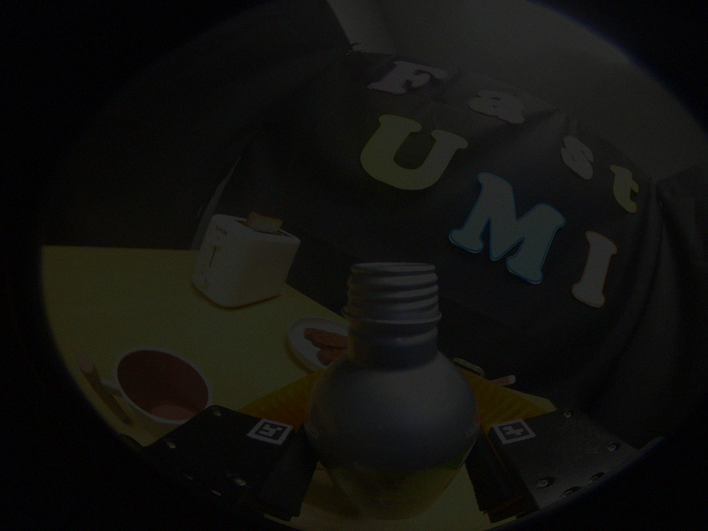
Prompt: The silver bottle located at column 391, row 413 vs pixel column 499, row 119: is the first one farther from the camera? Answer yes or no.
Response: no

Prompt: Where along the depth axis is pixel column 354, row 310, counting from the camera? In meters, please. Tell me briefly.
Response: Roughly 0.080 meters from the viewpoint.

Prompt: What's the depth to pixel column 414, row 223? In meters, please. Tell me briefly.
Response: Estimated at 0.655 meters.

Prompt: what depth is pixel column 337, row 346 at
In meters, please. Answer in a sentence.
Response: It's 0.365 meters away.

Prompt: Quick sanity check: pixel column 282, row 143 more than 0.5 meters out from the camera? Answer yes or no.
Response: yes

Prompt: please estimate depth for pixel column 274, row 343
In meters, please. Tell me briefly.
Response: Around 0.354 meters.

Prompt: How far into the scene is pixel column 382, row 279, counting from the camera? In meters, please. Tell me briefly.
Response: 0.075 meters, roughly.

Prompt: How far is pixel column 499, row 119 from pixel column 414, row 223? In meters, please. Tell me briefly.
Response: 0.598 meters or so.

